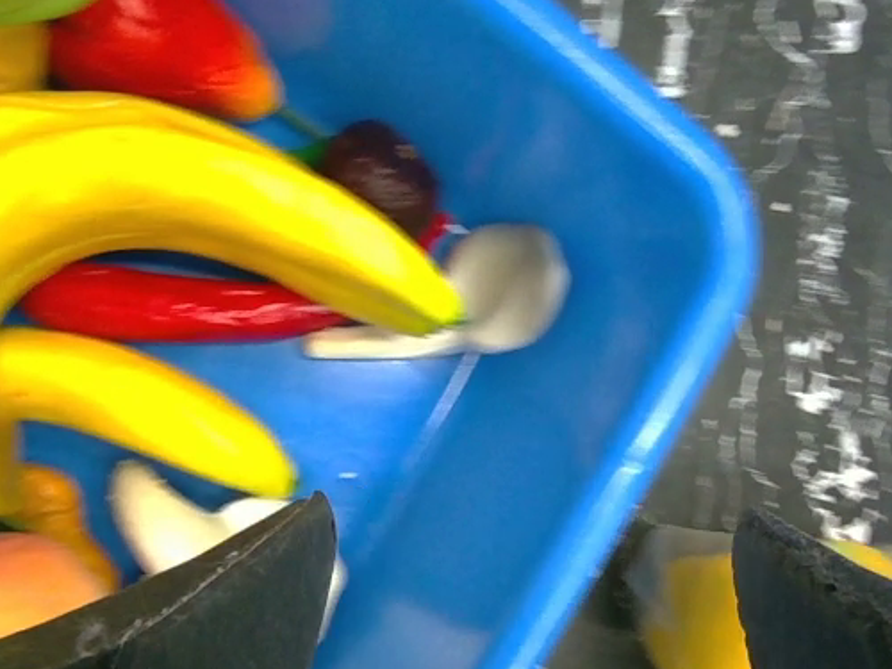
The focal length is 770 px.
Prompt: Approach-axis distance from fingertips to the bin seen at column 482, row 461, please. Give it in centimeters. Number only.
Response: 9.7

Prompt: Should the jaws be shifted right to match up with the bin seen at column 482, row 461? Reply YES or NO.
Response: NO

